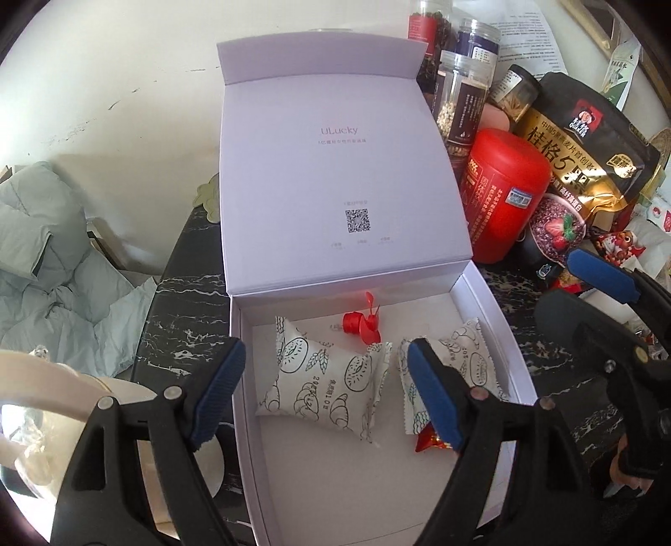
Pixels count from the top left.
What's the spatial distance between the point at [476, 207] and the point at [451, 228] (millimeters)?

65

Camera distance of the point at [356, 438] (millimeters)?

178

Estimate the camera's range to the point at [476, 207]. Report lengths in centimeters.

25.0

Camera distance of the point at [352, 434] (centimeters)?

18.0

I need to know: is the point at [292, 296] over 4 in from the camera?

yes

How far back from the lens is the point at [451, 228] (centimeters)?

22.2

